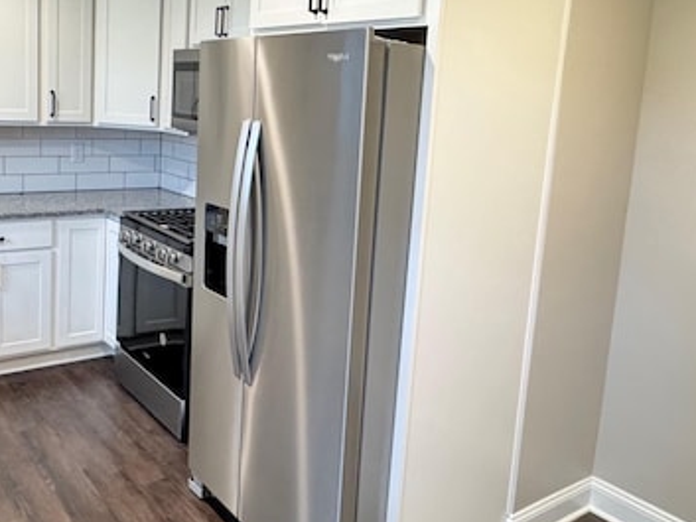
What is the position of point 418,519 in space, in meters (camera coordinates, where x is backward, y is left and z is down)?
(-2.28, -0.22, 0.82)

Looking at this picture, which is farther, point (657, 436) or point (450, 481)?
point (657, 436)

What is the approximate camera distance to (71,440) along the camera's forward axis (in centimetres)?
300

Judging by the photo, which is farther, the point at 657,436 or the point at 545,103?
the point at 657,436

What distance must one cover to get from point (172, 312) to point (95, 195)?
1.36m

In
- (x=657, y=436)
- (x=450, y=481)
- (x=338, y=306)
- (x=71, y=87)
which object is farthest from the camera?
(x=71, y=87)

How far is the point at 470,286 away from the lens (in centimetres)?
222

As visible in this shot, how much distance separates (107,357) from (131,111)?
1.46 meters

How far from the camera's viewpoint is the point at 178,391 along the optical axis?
304 cm

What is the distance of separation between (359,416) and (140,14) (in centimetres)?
273

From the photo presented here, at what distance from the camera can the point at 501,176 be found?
2210 mm

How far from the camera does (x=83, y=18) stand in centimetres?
361

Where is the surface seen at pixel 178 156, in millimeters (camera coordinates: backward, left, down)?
(-4203, 1099, -677)

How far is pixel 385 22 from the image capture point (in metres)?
1.98

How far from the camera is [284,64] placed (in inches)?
78.7

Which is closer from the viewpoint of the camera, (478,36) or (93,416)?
(478,36)

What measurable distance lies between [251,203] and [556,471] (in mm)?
1626

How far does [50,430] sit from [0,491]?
0.48 meters

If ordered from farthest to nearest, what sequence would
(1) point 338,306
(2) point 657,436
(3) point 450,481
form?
(2) point 657,436
(3) point 450,481
(1) point 338,306

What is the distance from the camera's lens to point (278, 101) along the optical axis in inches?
80.2

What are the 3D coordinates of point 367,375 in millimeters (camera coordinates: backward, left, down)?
(-2036, -51, 331)

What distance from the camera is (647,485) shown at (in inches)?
111

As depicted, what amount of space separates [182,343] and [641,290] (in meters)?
1.92
